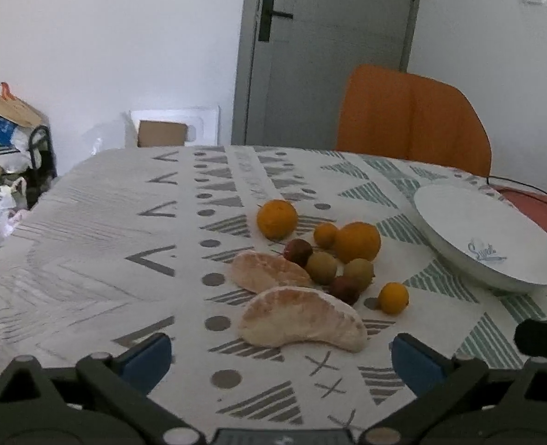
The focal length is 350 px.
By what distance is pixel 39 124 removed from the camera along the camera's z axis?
1372 mm

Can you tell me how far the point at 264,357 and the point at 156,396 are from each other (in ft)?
0.240

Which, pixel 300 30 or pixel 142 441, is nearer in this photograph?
pixel 142 441

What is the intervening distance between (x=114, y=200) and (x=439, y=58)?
1543 millimetres

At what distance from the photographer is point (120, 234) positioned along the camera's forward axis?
30.1 centimetres

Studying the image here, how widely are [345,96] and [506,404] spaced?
0.756 metres

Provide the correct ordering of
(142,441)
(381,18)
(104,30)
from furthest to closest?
(381,18) → (104,30) → (142,441)

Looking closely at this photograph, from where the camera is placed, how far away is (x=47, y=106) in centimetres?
142.6

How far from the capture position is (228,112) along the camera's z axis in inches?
64.41

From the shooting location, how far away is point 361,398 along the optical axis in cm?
18.3

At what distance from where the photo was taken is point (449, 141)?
82.0 centimetres

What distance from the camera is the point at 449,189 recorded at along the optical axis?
40.2cm

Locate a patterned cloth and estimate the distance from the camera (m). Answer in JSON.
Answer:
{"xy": [101, 232], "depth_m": 0.301}

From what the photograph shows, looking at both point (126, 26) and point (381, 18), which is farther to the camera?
point (381, 18)

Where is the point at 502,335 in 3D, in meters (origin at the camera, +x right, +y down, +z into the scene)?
(0.195, 0.092, 0.235)

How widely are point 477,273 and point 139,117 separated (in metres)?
1.637

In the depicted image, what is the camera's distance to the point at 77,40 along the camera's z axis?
1.301 meters

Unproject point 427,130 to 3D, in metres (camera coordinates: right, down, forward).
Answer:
(0.402, -0.248, 0.824)
